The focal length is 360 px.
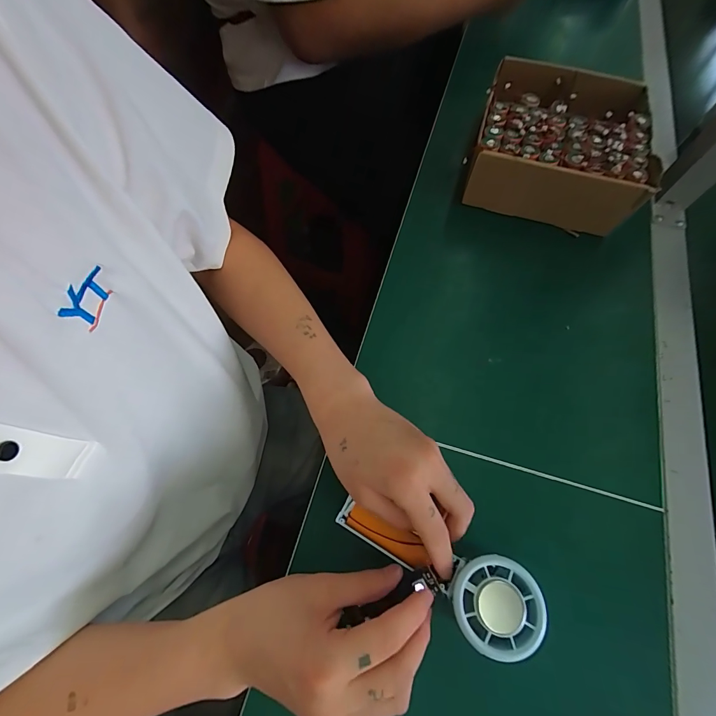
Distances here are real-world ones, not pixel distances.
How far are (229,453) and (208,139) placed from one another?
291mm

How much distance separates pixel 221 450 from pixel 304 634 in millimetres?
194

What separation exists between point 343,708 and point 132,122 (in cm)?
37.0

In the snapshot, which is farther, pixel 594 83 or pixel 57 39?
pixel 594 83

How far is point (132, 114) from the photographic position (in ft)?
0.740

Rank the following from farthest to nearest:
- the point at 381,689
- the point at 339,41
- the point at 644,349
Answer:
the point at 339,41, the point at 644,349, the point at 381,689

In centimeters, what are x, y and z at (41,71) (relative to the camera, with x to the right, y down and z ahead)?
(-14.6, -13.2, 16.6)

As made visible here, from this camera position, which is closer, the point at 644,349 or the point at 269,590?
the point at 269,590

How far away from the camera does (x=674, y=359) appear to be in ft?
1.186

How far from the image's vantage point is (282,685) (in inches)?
8.36

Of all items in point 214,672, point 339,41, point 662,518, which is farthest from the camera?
point 339,41

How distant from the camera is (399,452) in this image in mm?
252

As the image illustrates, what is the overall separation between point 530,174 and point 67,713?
0.597m

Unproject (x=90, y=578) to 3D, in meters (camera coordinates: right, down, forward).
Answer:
(-0.214, 0.176, 0.288)

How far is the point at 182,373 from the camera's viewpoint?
0.919 feet

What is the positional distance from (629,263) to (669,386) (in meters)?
0.154

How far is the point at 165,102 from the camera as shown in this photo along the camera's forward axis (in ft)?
0.843

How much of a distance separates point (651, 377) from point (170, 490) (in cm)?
46.9

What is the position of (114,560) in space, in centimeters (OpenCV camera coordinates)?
(-20.6, 17.1, 30.5)

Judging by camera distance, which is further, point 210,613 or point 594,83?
point 594,83

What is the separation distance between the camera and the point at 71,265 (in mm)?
186

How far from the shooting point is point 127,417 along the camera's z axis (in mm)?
251

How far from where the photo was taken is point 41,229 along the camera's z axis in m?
0.170
